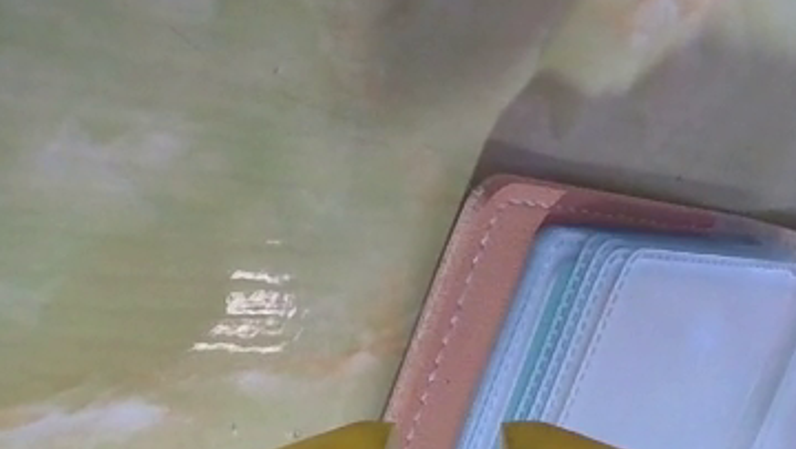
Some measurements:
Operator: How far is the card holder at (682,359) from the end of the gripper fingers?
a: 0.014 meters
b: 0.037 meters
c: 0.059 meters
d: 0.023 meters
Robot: c
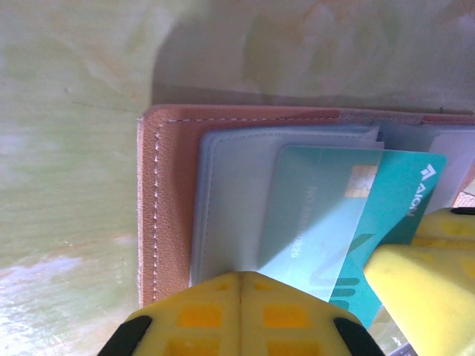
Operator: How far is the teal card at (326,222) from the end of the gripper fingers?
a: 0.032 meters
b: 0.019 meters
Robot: a
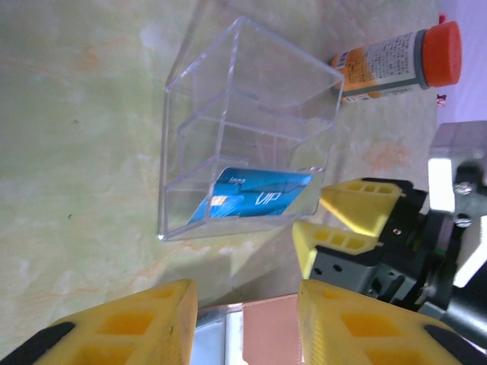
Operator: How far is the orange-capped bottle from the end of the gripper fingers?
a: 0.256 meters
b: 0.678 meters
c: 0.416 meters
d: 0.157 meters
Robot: a
